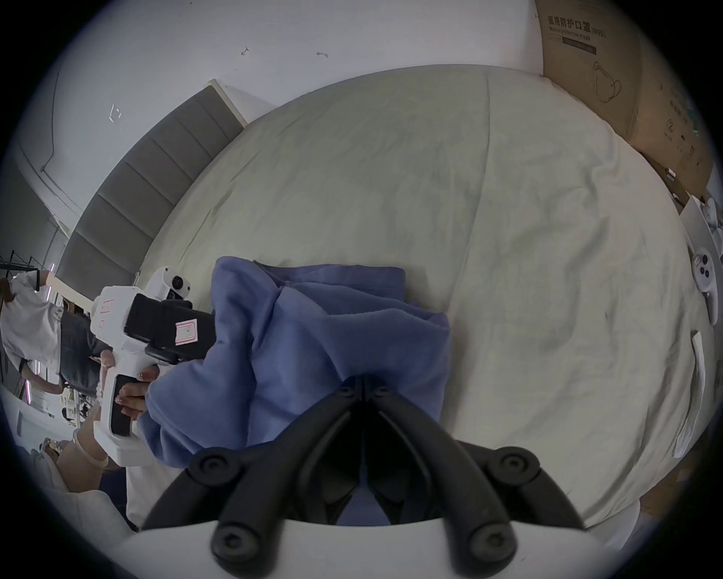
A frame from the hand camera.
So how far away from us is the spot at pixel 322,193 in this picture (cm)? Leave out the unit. 23.8
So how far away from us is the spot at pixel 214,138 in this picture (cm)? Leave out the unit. 71.1
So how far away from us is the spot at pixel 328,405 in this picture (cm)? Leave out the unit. 7.4
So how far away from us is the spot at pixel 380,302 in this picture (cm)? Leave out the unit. 14.5
